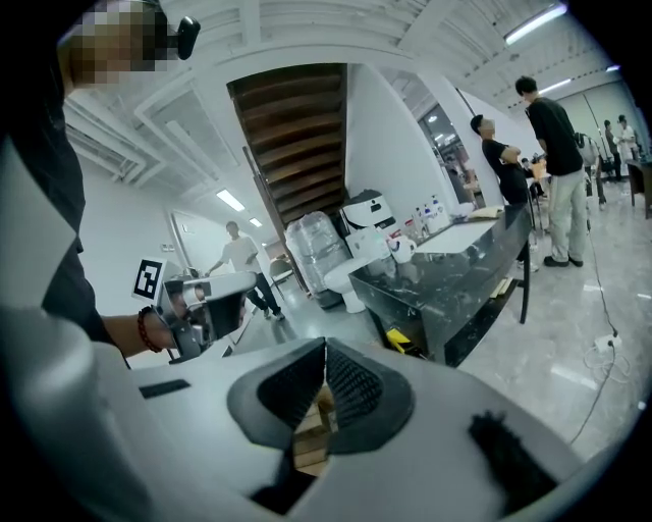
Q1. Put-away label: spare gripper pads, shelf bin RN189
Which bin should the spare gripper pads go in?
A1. Bin RN189.

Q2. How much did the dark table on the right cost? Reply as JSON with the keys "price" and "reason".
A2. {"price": null, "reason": "The photo doesn't show what the table cost, so I can't tell."}

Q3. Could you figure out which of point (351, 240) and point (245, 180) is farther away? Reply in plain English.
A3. Of point (351, 240) and point (245, 180), the one farther from the camera is point (245, 180).

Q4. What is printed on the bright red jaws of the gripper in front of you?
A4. The jaws are black, not red.

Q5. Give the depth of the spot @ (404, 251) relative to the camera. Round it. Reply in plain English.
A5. The depth at the spot @ (404, 251) is 0.5 metres.

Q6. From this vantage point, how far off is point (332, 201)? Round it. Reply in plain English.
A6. The distance from the camera to point (332, 201) is 2.7 metres.

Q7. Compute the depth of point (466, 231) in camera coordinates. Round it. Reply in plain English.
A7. The distance from the camera to point (466, 231) comes out to 0.6 metres.

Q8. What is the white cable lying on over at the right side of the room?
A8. The shiny tiled floor.

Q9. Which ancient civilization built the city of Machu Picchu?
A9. The Inca civilization built Machu Picchu in the 15th century.

